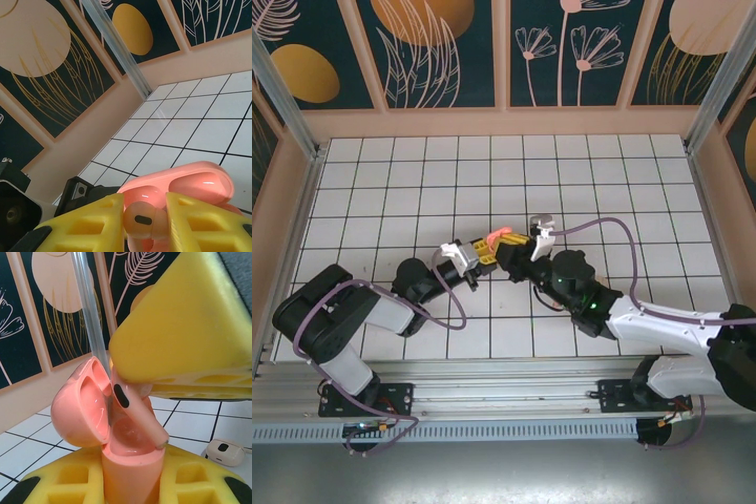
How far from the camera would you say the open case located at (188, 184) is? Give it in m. It's 0.096 meters away.
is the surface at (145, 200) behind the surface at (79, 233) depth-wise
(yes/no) Yes
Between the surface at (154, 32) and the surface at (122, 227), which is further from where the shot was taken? I'd go with the surface at (154, 32).
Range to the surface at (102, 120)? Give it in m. Depth: 0.773 meters.
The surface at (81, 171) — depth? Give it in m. Roughly 0.646 meters from the viewpoint.
